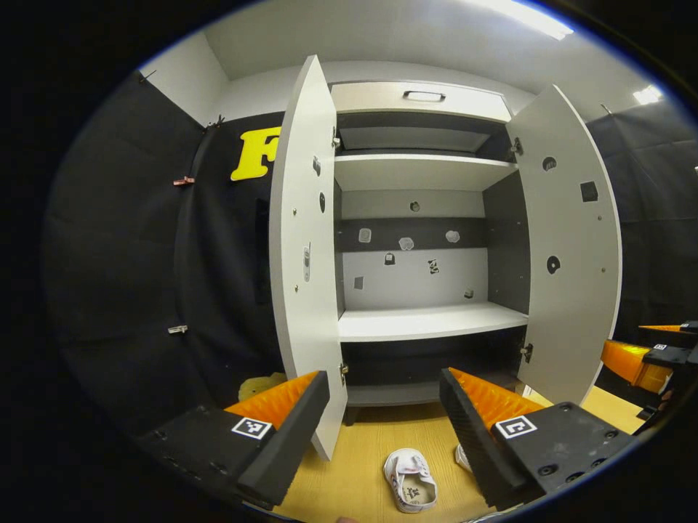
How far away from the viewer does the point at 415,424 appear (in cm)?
44.6

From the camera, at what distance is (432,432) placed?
15.68 inches

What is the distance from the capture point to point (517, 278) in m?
0.499

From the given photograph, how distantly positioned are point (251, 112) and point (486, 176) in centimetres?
116.8

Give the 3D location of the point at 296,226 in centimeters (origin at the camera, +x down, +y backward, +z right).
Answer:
(-4.8, -27.6, -6.5)

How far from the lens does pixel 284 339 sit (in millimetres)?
231

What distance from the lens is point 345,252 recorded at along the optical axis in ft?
2.481

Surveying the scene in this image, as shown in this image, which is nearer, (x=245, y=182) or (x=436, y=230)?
(x=436, y=230)

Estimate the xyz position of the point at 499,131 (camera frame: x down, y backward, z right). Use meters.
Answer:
(-0.444, -0.470, 0.421)

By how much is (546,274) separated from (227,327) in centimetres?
108.9

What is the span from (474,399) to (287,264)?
221mm

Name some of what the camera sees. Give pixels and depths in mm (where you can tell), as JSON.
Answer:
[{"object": "cabinet doors", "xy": [303, 240], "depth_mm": 301}, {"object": "wooden floor", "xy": [354, 465]}, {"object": "shoe cabinet", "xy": [419, 319], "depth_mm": 559}]

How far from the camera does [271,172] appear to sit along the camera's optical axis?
855 mm

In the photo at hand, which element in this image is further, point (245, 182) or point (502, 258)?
point (245, 182)

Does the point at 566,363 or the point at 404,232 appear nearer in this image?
the point at 566,363

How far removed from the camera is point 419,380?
512 millimetres

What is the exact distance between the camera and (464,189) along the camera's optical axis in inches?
27.25

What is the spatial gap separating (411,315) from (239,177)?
0.911 metres
